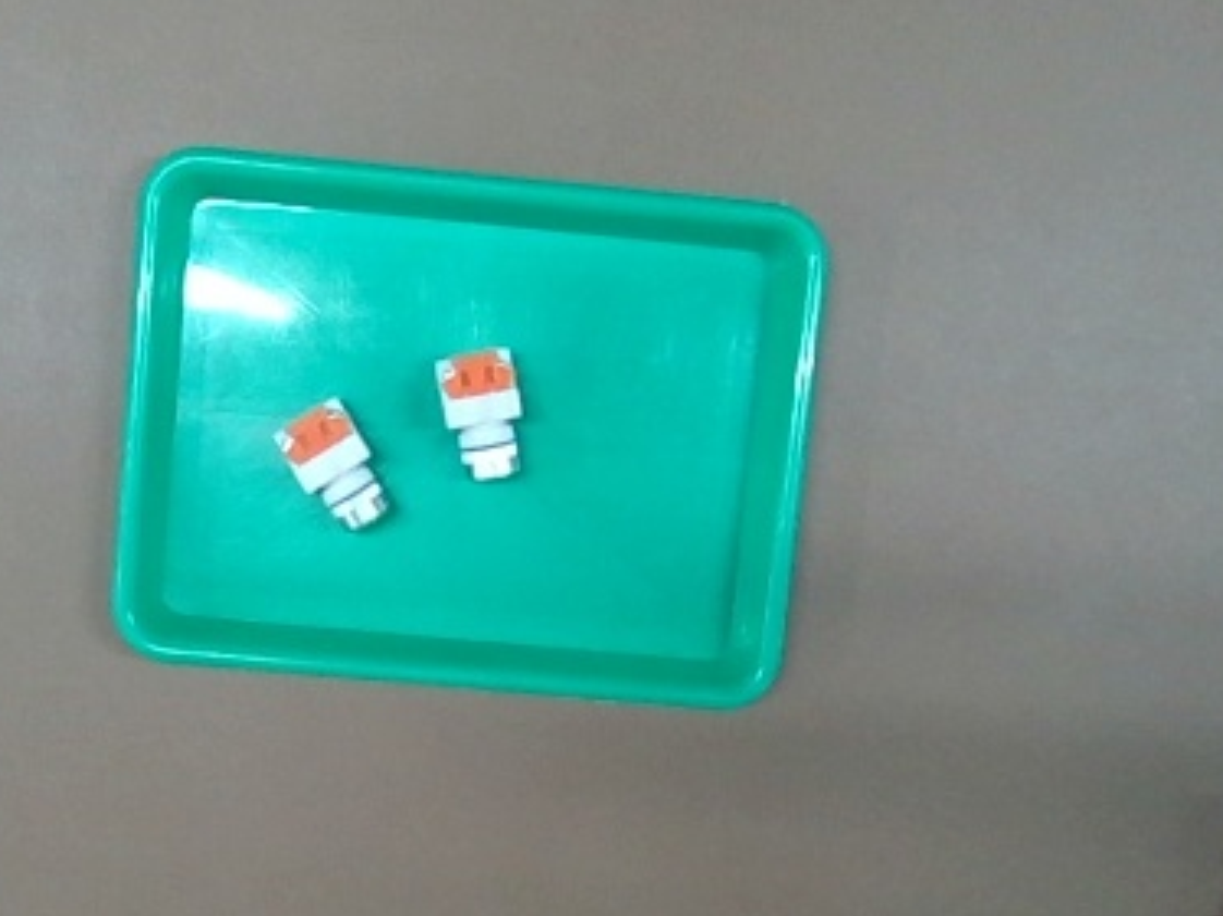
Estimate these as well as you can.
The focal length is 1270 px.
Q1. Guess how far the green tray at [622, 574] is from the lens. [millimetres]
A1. 663

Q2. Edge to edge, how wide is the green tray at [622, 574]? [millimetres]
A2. 339

